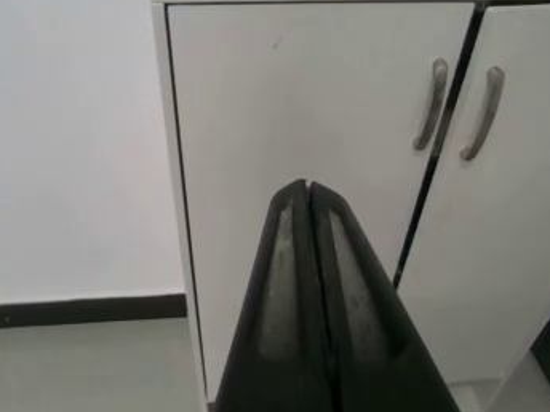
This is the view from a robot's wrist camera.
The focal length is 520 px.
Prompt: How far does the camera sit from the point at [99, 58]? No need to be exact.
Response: About 0.64 metres.

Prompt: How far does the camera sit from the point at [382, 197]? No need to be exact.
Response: About 0.50 metres.

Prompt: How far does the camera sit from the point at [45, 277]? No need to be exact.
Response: About 0.89 metres.

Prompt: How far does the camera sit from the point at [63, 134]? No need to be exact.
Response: About 0.71 metres.

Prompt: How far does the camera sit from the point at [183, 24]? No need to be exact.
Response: About 0.36 metres.

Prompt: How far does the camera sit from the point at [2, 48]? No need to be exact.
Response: About 0.63 metres.

